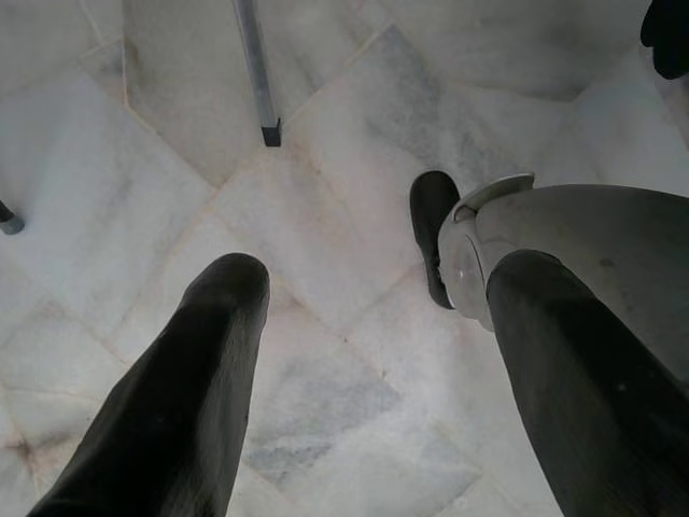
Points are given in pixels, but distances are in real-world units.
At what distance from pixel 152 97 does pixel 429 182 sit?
1.250 ft

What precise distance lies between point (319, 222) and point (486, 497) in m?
0.476

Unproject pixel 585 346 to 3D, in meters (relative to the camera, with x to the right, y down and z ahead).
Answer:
(0.037, 0.014, 0.067)

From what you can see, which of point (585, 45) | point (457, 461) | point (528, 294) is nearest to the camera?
point (528, 294)

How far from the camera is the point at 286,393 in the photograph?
625 mm

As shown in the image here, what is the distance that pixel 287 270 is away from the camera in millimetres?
600

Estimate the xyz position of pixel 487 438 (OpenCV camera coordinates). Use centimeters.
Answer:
(20.7, 26.3, 62.7)

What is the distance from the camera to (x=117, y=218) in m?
0.594

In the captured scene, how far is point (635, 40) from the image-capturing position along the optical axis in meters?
0.546

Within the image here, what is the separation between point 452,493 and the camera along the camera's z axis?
64.0 centimetres

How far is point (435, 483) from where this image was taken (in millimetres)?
638

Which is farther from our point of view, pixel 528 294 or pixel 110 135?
pixel 110 135

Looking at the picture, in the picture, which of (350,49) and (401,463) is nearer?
(350,49)

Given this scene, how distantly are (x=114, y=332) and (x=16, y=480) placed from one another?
0.938 ft

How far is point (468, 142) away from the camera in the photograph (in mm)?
571

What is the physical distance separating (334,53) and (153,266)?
1.240 feet

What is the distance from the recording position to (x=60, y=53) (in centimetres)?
56.0

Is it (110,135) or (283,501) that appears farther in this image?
(283,501)

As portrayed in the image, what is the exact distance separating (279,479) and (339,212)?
0.407m

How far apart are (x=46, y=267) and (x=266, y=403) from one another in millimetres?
366

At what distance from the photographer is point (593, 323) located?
7.1 cm

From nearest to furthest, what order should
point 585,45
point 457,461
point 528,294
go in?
point 528,294, point 585,45, point 457,461

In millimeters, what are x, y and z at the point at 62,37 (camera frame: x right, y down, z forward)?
(-366, -287, 557)
